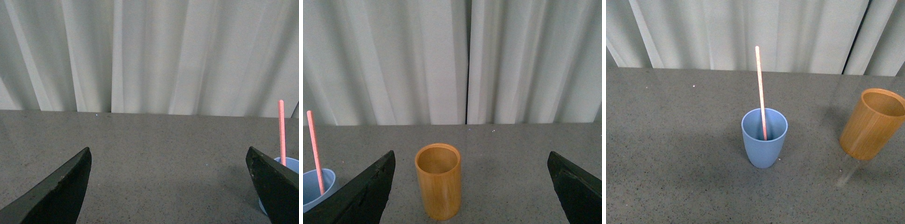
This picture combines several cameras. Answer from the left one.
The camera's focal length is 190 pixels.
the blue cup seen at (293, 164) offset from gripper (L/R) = right by 258 millimeters
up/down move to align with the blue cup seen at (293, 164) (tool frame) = down by 182 millimeters
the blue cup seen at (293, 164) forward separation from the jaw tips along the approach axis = 173 millimeters
